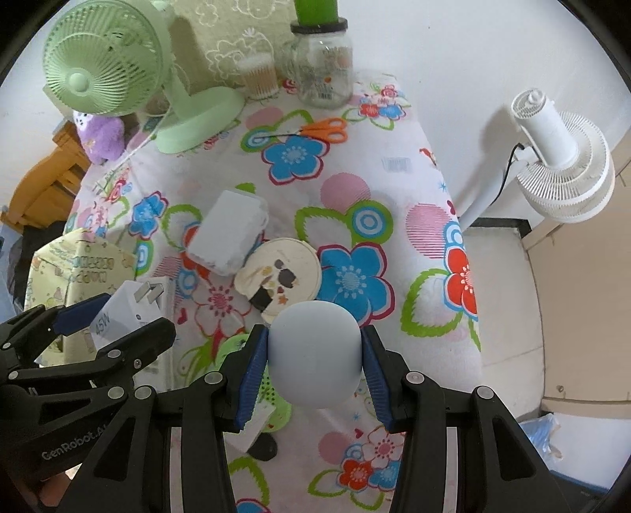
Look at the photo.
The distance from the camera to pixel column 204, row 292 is 23 centimetres.
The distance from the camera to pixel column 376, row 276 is 22 centimetres.
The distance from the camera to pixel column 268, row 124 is 30 centimetres.
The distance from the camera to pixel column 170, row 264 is 25 centimetres.
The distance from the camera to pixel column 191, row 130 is 30 centimetres.
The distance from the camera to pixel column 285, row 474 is 17 centimetres.
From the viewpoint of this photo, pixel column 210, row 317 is 22 centimetres away.
